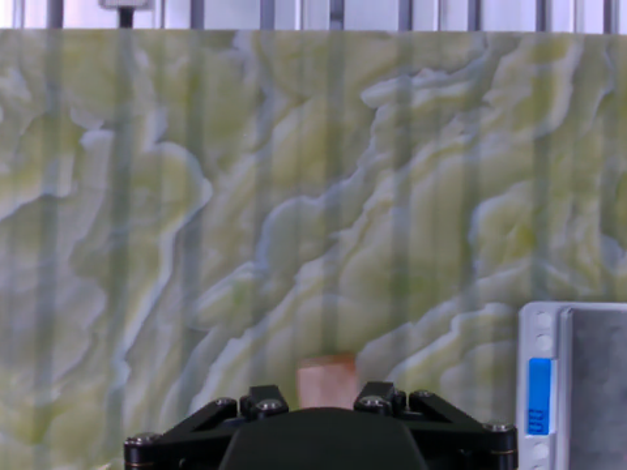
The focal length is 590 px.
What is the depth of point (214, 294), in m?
0.337
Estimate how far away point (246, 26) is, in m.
0.340
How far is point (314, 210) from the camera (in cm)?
33.9
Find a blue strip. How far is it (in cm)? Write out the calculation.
Position in the image: (538, 364)
Opposite edges: (538, 434), (540, 359)
Apparent size = √((540 - 538)² + (434 - 359)²) = 75 px
True size ≈ 4.1 cm
Distance from the camera = focal length · true size / apparent size = 590 · 4.1 / 75 = 32.3 cm
